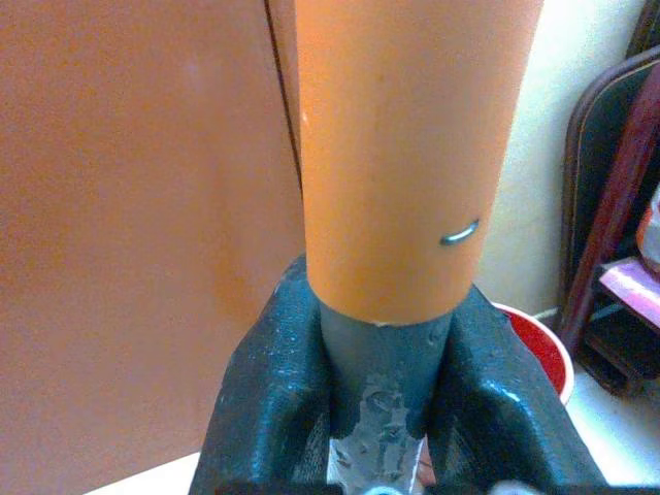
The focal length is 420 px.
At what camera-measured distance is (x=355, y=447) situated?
78mm

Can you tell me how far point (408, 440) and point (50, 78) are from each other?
54.4cm

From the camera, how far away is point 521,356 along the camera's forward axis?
2.53 inches

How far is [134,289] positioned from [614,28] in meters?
0.841

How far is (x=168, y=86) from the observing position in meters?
0.493

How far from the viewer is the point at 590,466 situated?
0.185 feet

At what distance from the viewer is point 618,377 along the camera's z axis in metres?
0.878

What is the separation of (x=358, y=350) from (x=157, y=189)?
1.837ft

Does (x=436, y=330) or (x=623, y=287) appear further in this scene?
(x=623, y=287)

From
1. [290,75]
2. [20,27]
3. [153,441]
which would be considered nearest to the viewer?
[20,27]

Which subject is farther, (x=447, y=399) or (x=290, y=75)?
(x=290, y=75)

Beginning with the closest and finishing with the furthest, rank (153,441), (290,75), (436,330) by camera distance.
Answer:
(436,330)
(290,75)
(153,441)

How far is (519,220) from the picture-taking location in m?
0.817

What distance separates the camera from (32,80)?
17.66 inches

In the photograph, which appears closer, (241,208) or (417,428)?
(417,428)

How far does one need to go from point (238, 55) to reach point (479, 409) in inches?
20.65

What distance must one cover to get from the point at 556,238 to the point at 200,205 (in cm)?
71.9

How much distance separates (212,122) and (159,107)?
0.065 meters

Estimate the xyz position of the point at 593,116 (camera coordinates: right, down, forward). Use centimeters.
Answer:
(41.5, -21.3, 66.7)

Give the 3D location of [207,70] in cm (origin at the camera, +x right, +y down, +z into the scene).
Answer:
(-15.1, -21.3, 49.7)

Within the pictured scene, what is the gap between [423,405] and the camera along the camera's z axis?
72mm

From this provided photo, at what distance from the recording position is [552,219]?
84.5 centimetres

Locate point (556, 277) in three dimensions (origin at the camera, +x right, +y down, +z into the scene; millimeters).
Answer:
(507, 67, 954)
